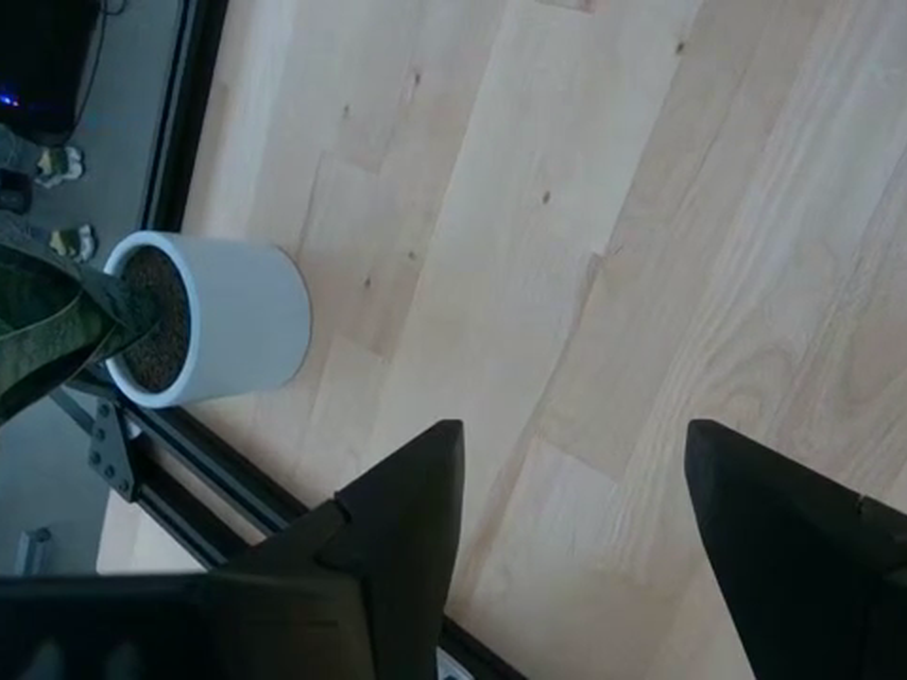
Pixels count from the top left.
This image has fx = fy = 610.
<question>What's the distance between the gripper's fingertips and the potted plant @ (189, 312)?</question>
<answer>0.271m</answer>
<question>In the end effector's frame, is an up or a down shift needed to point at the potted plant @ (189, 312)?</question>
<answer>down</answer>
